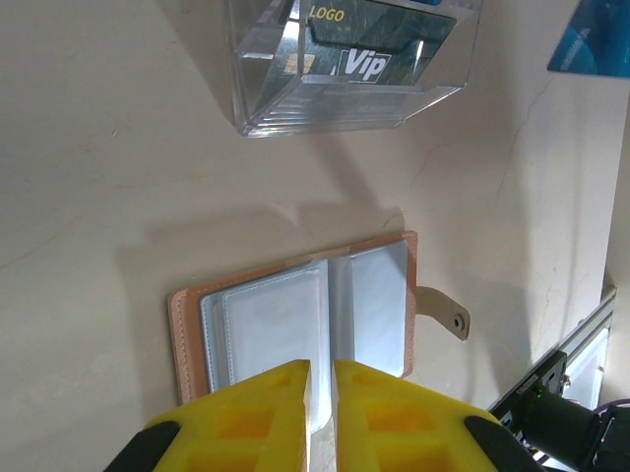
**Guess how far the spot at pixel [491, 103] is from the lens.**
I'd say 288 mm.

**Is the gap between the camera and the spot at pixel [265, 170] smaller than 300 mm?**
yes

**Tell me if the spot at pixel [23, 206] is farther away than the spot at pixel [257, 400].**
yes

**Estimate the camera's range to the spot at pixel [275, 242].**
Maybe 188 mm.

